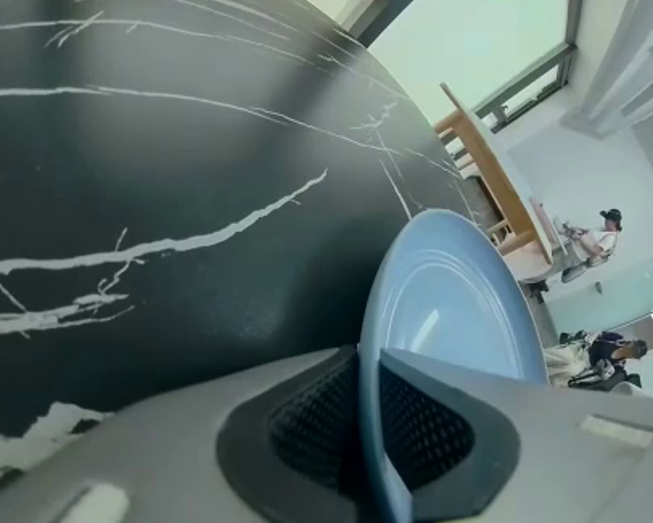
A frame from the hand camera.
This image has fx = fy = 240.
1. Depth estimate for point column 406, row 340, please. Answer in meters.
approx. 0.137 m
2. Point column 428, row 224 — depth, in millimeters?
approx. 149 mm
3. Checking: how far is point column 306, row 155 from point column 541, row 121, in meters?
approx. 3.687 m
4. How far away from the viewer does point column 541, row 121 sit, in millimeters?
approx. 2031 mm
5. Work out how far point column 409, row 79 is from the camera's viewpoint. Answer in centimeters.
approx. 107.8 cm
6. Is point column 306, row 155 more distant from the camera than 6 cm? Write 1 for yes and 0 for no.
1
